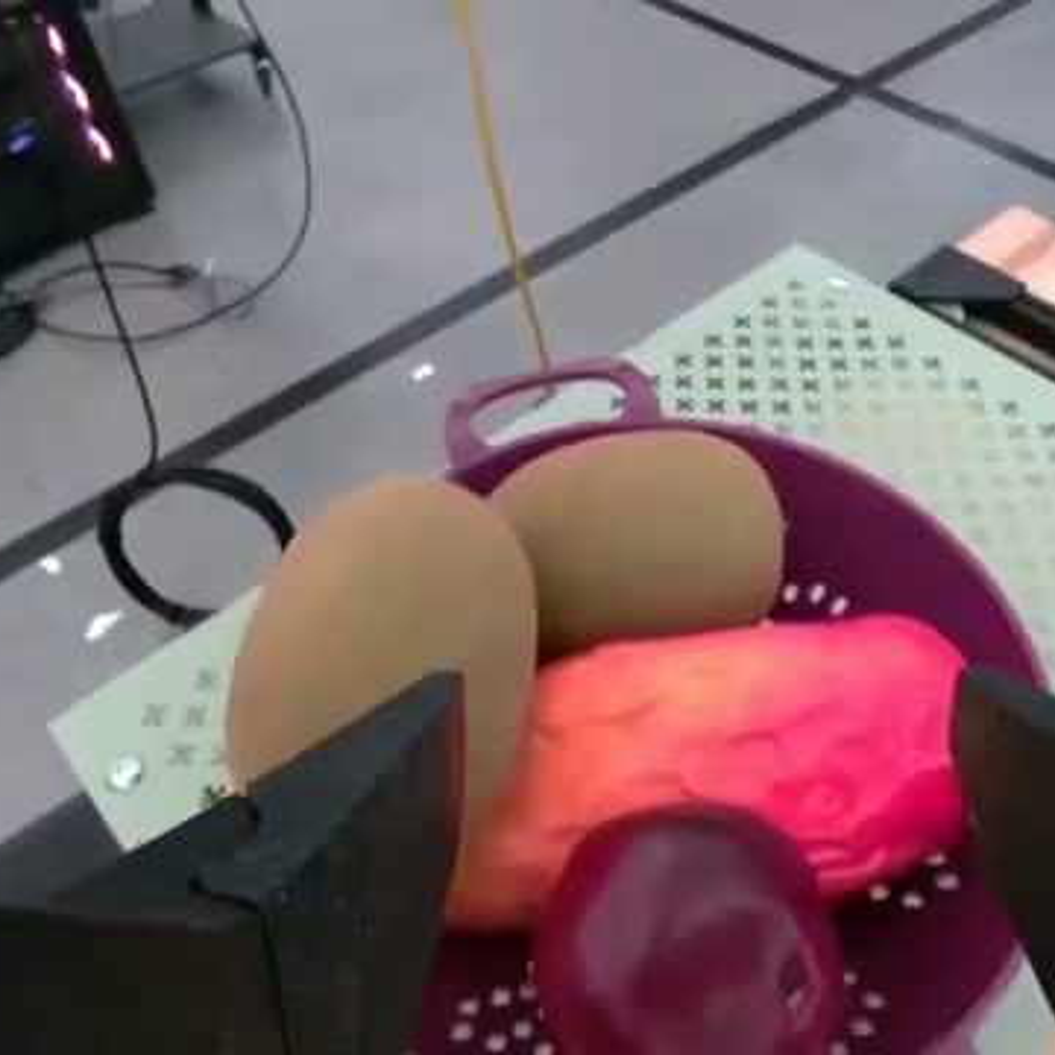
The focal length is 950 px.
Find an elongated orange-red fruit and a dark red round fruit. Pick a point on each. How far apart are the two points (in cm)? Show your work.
Elongated orange-red fruit: at (772, 731), depth: about 17.2 cm
Dark red round fruit: at (681, 924), depth: about 13.0 cm
Difference across the image: about 2.7 cm
Depth difference = 17.2 - 13.0 = 4.2 cm
Total distance = sqrt(difference across the image^2 + depth difference^2) = sqrt(2.7^2 + 4.2^2) = 5.0 cm
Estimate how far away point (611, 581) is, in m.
0.190
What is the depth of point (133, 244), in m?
2.105
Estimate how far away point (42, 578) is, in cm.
152.9
